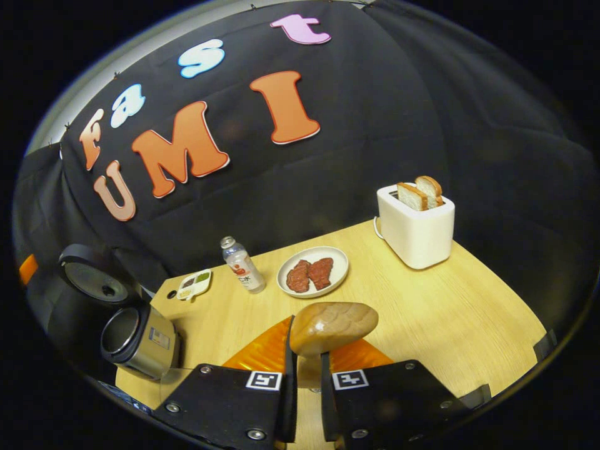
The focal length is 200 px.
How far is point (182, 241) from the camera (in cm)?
69.5
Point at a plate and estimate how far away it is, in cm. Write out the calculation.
Location: (312, 254)
Edge pixels: (278, 285), (347, 259)
Size in pixels = √((347 − 278)² + (285 − 259)²) = 74 px
Real size ≈ 19.4 cm
Depth = focal length × real size ÷ size in pixels = 200 × 19.4 ÷ 74 = 52.4 cm
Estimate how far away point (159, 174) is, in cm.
55.3
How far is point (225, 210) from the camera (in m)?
0.65
